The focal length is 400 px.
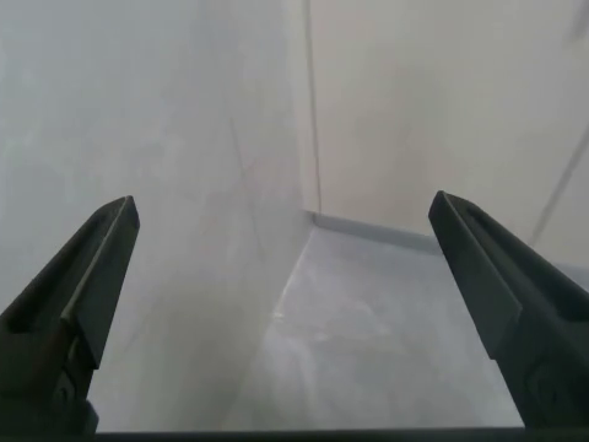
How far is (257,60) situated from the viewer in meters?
0.54

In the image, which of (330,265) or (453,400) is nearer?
(453,400)

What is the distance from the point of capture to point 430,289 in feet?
2.83

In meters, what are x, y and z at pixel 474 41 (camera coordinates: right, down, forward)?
(0.226, -0.228, 0.533)

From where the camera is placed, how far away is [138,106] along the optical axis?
35.5 centimetres

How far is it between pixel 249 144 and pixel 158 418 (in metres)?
0.39

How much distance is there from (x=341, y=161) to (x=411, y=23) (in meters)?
0.26

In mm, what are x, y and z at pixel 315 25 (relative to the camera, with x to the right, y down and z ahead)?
(30, -284, 589)

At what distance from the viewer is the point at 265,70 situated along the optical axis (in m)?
0.57

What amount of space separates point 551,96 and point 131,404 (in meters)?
0.64

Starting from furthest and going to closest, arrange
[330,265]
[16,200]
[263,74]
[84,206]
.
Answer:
1. [330,265]
2. [263,74]
3. [84,206]
4. [16,200]

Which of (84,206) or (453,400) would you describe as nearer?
(84,206)

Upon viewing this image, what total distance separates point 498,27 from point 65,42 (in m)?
0.49

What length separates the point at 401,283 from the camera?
0.88m

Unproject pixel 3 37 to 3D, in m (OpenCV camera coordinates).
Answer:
(-0.181, -0.114, 0.234)

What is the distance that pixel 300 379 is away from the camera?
0.76 m

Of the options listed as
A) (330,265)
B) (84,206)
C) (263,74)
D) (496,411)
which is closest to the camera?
(84,206)

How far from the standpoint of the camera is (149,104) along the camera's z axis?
369 mm

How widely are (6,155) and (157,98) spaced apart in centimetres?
15.7

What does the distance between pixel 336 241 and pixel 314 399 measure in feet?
1.15

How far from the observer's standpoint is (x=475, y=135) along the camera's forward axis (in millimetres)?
622

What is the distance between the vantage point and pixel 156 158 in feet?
1.30

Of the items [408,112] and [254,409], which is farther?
[254,409]
